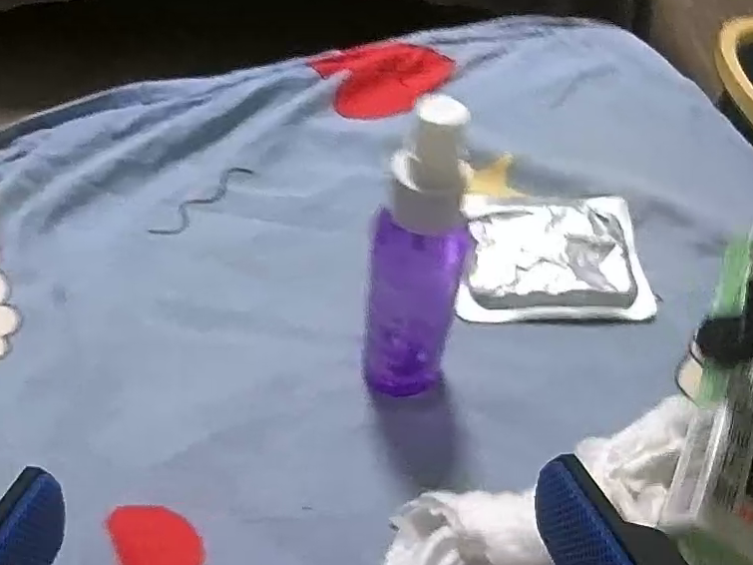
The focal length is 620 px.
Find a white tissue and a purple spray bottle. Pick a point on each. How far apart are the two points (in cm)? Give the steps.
White tissue: at (460, 554), depth ≈ 18.2 cm
Purple spray bottle: at (421, 248), depth ≈ 17.9 cm
Difference in the image plane ≈ 9.8 cm
Depth difference = 18.2 − 17.9 = 0.3 cm
Total distance = √(difference in the image plane² + depth difference²) = √(9.8² + 0.3²) = 9.8 cm
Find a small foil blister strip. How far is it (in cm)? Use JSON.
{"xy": [543, 261], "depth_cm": 26.7}
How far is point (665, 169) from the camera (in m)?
0.31
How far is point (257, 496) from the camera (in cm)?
21.7
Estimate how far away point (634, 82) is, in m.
0.36
